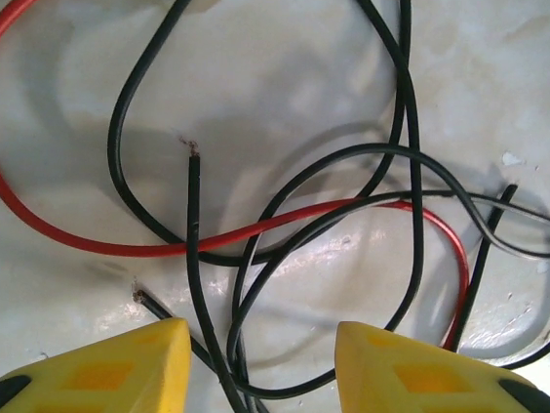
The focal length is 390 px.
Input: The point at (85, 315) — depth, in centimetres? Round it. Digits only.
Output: 12
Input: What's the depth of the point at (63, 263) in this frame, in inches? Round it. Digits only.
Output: 4
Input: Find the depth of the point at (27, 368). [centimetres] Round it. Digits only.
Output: 7
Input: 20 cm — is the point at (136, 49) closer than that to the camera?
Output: Yes.
